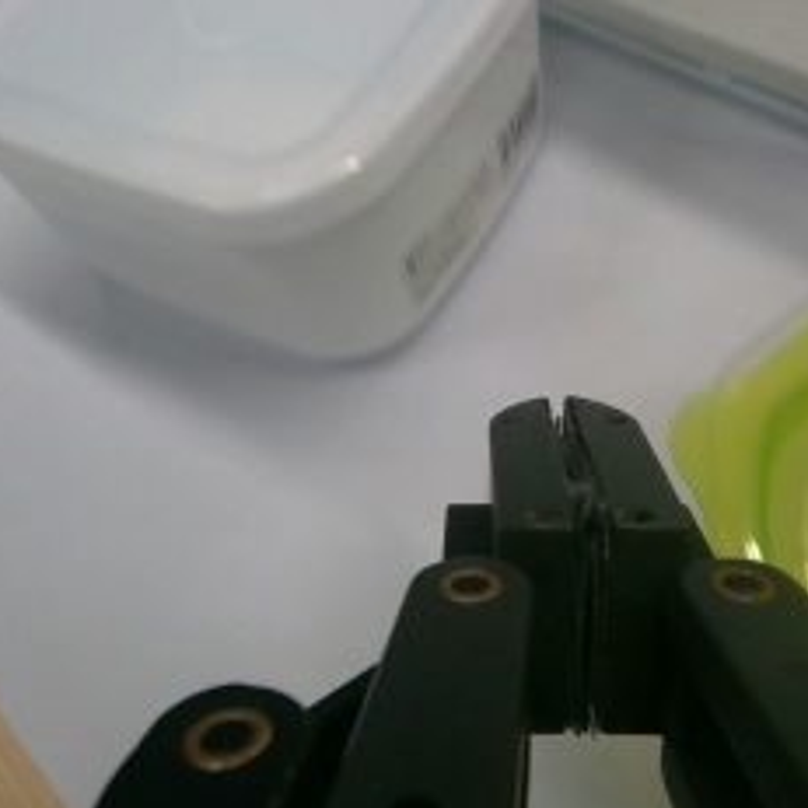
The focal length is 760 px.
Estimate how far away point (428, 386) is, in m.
0.190
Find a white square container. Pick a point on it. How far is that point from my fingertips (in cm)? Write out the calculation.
Where the fingertips would meet: at (552, 463), depth ≈ 11.2 cm
White square container: at (264, 148), depth ≈ 14.3 cm
Ahead = object depth - fingertip depth = 14.3 - 11.2 = 3.1 cm
Right of the fingertips ≈ -5.2 cm
Down from the fingertips ≈ -5.8 cm
Total distance = √(ahead² + right² + down²) = √(3.1² + (-5.2)² + (-5.8)²) = 8.4 cm
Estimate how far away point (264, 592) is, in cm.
17.2
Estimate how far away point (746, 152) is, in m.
0.210
